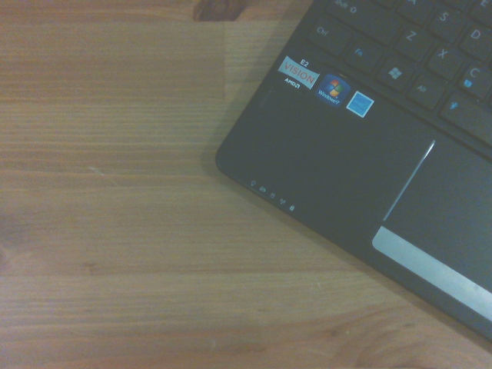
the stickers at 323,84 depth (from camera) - 9.3 inches
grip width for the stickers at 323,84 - 0.6 inches
